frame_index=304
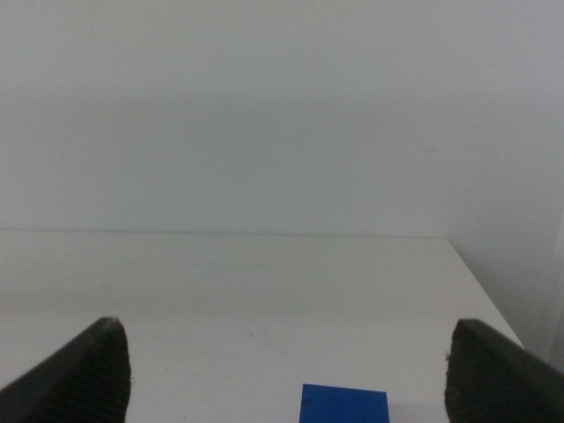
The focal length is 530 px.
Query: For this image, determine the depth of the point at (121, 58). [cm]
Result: Around 59.3 centimetres
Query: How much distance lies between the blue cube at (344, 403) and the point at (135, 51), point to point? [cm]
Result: Around 44.5 centimetres
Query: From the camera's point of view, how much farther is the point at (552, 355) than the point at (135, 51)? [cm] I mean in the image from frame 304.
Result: Around 9.5 centimetres
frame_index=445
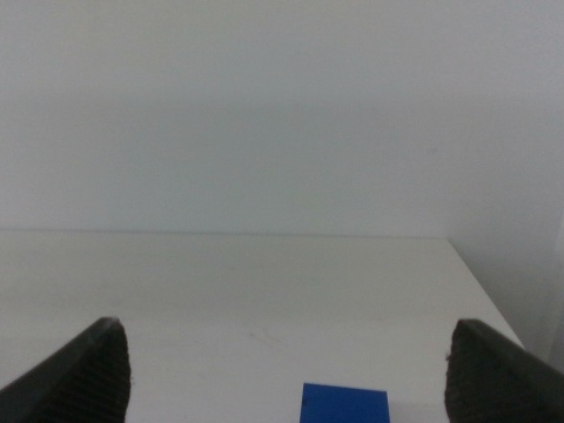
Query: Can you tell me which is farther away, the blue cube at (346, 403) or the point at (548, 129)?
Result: The point at (548, 129)
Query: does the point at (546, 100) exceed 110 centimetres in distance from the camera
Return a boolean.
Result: False
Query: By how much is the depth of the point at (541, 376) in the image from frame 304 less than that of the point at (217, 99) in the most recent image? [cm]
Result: 51.9 centimetres
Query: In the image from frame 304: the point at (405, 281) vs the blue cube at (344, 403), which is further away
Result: The point at (405, 281)
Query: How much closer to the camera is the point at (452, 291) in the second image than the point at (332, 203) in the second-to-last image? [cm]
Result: 10.9 centimetres
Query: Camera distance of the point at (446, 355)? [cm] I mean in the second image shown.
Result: Around 44.1 centimetres
